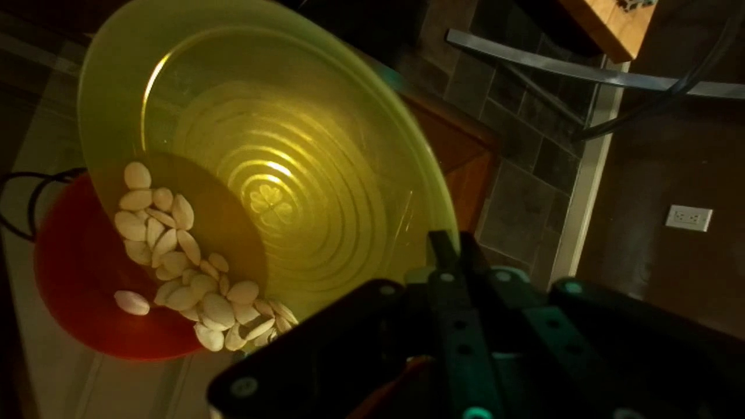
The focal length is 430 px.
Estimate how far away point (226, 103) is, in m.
0.193
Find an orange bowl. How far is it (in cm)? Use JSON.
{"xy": [84, 268], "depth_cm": 25.5}
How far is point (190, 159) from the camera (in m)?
0.215
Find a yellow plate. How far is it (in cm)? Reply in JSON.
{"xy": [231, 98], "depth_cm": 19.0}
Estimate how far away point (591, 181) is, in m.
1.538
